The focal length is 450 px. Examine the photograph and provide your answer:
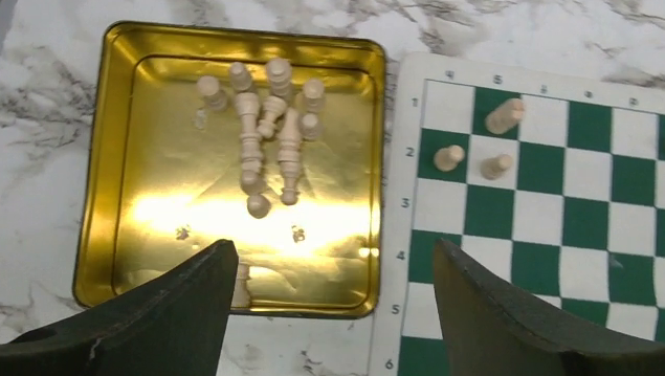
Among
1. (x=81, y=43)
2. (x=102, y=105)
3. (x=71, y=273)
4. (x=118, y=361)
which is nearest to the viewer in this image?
(x=118, y=361)

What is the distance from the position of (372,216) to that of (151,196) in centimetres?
14.9

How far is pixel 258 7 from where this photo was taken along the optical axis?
33.8cm

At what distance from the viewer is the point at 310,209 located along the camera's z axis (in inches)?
12.37

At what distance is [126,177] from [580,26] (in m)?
0.36

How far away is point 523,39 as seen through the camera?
1.129ft

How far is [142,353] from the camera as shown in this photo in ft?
0.26

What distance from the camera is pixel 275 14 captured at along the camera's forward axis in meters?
0.34

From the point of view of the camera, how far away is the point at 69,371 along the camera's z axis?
0.196ft

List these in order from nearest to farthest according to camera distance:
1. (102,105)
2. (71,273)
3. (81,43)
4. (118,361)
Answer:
(118,361) → (102,105) → (71,273) → (81,43)

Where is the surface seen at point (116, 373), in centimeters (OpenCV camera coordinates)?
(-3.3, 2.9, 7.1)

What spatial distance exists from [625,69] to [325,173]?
0.25 m

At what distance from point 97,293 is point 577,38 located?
383 millimetres

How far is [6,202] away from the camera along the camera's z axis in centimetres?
31.0

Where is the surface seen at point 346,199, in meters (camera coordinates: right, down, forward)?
(0.010, 0.008, 0.317)

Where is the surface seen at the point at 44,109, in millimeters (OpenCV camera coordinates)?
(-198, -54, 320)

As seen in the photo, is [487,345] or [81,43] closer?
[487,345]

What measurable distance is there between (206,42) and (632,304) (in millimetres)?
346

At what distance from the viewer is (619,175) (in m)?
0.33

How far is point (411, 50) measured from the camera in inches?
13.32

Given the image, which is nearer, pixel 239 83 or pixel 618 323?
pixel 239 83

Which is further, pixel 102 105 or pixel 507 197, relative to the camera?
pixel 507 197

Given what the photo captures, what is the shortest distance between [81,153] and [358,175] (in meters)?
0.19
